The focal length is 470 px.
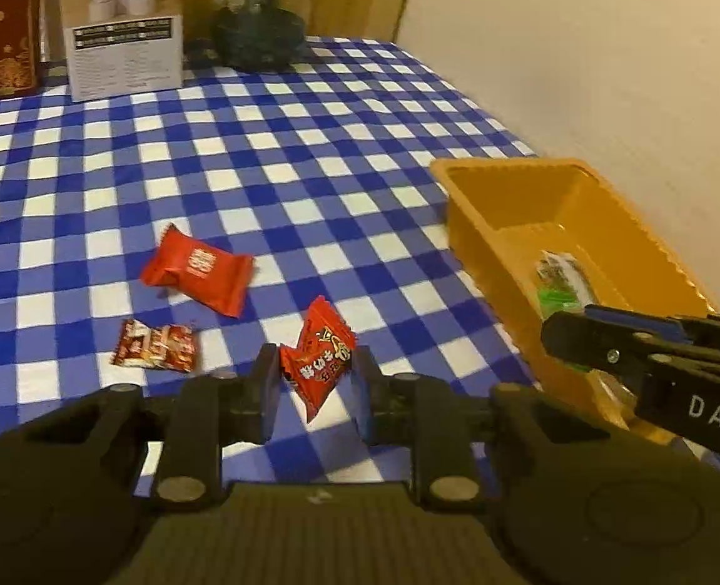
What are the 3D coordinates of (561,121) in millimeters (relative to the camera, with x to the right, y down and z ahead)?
(252, -202, 509)

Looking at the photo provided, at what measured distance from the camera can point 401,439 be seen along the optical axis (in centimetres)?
10.0

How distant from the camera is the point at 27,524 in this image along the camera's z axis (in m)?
0.04

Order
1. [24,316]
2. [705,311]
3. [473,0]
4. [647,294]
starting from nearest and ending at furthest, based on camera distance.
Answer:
[24,316] → [705,311] → [647,294] → [473,0]

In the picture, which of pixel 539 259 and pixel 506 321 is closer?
pixel 506 321

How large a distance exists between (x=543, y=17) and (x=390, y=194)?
0.33 m

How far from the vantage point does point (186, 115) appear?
1.429 ft

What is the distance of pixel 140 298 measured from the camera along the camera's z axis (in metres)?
0.29

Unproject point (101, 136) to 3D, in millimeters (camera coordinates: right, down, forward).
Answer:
(-250, -147, 385)

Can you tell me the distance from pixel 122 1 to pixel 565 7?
0.50 metres

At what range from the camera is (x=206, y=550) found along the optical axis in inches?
1.98

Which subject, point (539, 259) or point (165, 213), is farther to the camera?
point (539, 259)

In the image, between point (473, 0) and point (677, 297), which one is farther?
point (473, 0)

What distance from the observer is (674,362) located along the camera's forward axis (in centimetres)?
11.5

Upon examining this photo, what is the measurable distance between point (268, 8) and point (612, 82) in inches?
16.18

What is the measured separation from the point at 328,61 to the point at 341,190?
0.30 m

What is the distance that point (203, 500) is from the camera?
0.197 feet

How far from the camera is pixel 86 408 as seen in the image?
0.08m

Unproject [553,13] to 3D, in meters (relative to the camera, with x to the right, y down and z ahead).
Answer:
(0.248, -0.330, 0.463)

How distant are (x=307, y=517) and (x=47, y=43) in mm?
651

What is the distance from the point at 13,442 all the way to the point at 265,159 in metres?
0.39

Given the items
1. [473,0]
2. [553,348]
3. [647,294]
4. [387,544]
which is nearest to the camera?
[387,544]

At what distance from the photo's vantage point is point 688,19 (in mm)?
326
